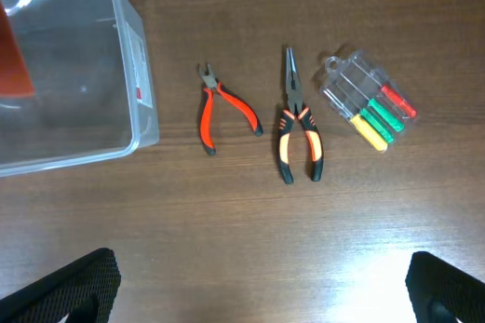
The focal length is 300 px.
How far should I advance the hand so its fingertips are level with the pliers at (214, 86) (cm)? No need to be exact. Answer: 30 cm
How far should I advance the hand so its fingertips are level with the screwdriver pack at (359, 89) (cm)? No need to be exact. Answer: 31 cm
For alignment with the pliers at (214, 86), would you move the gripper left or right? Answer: left
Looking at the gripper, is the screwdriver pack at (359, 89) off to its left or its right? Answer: right
